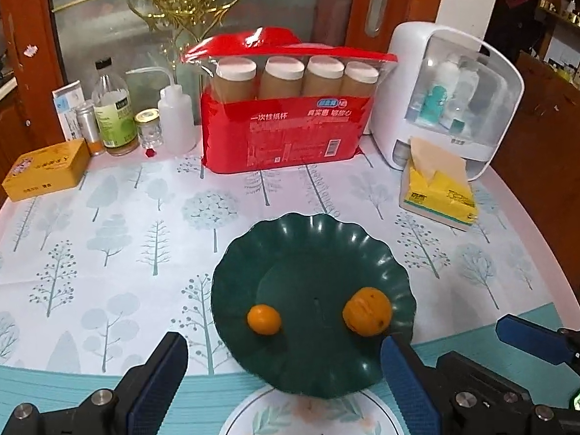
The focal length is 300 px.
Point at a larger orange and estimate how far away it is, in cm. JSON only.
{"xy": [367, 311], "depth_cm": 30.0}
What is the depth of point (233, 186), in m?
0.466
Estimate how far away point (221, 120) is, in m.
0.381
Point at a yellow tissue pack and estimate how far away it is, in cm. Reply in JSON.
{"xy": [437, 191], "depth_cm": 42.7}
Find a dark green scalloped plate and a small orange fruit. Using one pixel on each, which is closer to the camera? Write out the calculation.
Dark green scalloped plate: at (307, 245), depth ≈ 39.5 cm
Small orange fruit: at (264, 319), depth ≈ 30.5 cm
Compare the depths: 30.5 < 39.5
Answer: small orange fruit
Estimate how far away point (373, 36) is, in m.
0.476
